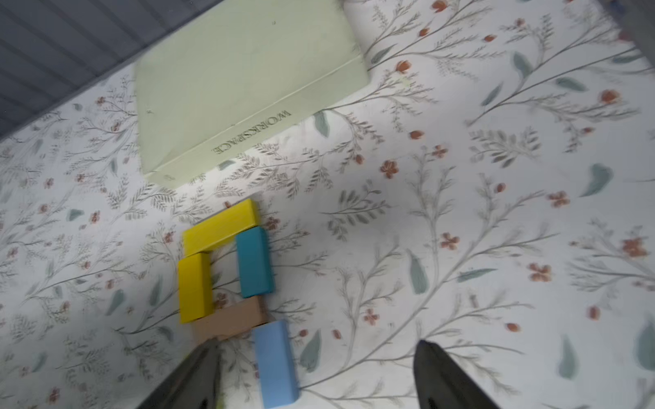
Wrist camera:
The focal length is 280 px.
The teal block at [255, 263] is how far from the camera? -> It's roughly 26.6 cm from the lens.
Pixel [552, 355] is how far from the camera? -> It's roughly 19.3 cm from the lens.
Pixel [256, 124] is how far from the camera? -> It's roughly 29.5 cm from the lens.
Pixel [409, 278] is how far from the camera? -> It's roughly 23.4 cm from the lens.
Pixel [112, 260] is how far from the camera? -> It's roughly 34.7 cm from the lens.
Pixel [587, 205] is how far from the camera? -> It's roughly 20.8 cm from the lens.
